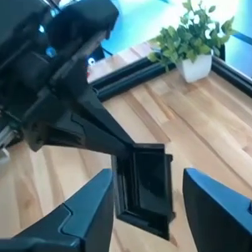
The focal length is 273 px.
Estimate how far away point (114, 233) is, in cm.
41.1
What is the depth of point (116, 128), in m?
0.208
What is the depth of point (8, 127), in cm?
19.5
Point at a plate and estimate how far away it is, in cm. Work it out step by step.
Location: (143, 188)
Opposite edges: (141, 143), (144, 229)
Apparent span = sqrt((144 - 141)^2 + (229 - 143)^2) = 86 px
Real span ≈ 6.4 cm
Depth = focal length * real span / apparent span = 273 * 6.4 / 86 = 20.3 cm
